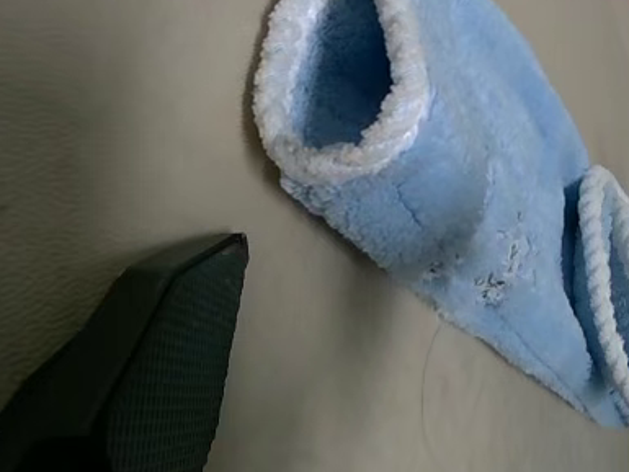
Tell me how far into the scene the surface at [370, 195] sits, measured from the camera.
109 millimeters
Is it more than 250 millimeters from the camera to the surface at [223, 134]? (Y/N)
N
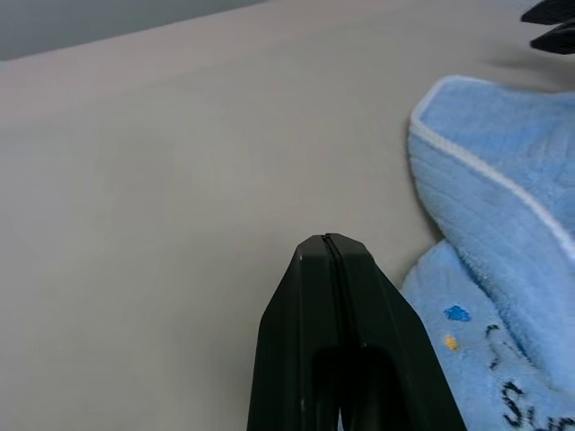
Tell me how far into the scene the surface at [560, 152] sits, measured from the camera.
226 millimeters
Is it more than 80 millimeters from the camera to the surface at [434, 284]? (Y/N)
Y
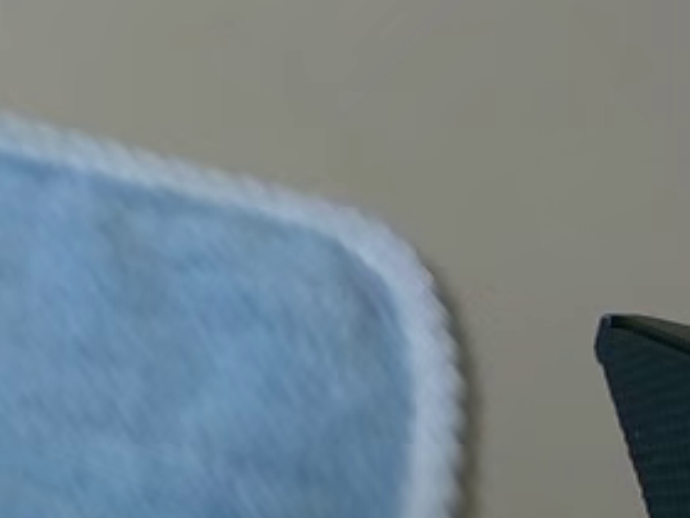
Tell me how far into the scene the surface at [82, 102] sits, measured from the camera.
194 millimeters
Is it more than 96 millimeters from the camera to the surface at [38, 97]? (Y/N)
Y
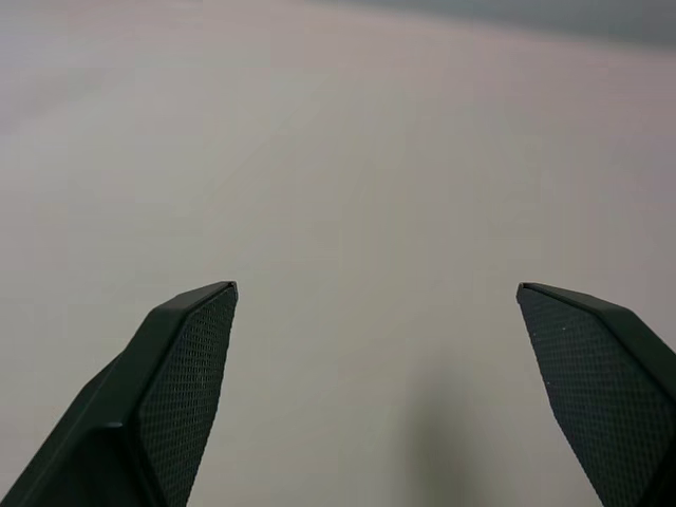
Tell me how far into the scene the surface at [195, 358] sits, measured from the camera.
75 millimeters
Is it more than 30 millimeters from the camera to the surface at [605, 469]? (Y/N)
Y
